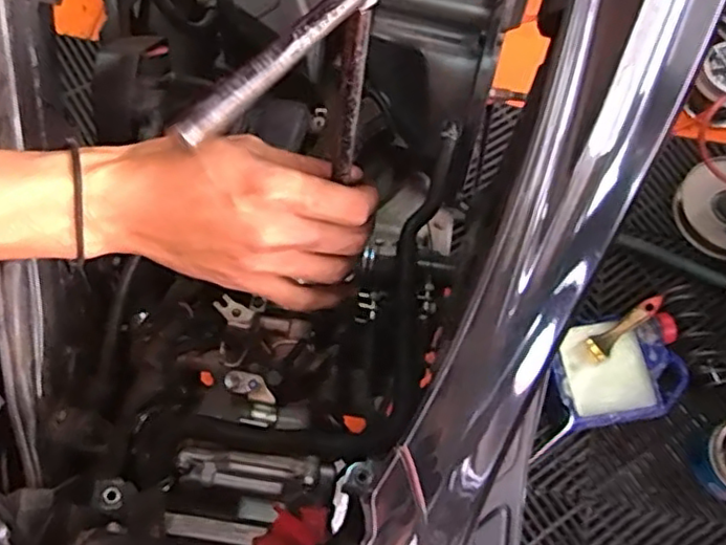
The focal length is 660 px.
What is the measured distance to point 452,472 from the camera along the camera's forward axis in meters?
0.338

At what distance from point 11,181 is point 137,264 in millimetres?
222

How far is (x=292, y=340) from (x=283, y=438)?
72 millimetres

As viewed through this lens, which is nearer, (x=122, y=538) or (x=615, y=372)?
(x=122, y=538)

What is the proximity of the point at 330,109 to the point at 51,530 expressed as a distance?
15.01 inches

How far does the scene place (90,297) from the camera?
0.512 meters

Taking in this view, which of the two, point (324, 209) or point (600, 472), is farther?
point (600, 472)

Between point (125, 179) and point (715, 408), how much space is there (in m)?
0.845

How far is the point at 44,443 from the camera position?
449mm

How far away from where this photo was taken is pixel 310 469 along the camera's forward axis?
1.517ft

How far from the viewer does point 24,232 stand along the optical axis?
310mm

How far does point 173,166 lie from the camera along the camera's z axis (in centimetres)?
32.7

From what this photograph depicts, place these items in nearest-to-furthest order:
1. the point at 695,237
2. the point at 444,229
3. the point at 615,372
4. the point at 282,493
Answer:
the point at 282,493 < the point at 444,229 < the point at 615,372 < the point at 695,237

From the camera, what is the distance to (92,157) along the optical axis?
1.058 ft

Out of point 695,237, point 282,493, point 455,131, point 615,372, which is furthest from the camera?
point 695,237

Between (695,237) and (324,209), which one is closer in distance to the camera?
(324,209)

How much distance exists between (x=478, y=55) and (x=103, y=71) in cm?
31.6

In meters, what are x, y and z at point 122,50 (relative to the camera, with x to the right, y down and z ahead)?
(-0.208, -0.191, 0.573)

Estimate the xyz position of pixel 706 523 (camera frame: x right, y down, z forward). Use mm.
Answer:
(445, 325, 859)

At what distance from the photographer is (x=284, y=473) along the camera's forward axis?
467mm

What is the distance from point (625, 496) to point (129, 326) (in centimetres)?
67.9

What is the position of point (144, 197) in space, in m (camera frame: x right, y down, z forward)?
(-0.108, -0.037, 0.328)

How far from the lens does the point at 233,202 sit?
32.6cm
